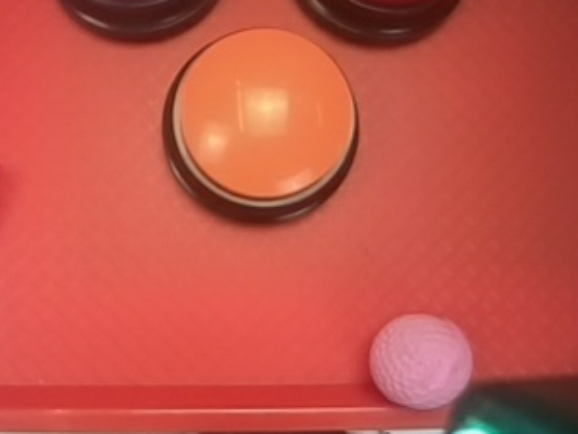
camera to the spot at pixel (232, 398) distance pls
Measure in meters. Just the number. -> 0.28
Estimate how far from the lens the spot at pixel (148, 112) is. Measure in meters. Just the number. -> 0.30
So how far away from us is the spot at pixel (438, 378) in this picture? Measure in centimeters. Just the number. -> 28
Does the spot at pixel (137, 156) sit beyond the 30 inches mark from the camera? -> No
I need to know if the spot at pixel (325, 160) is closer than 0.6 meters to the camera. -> Yes
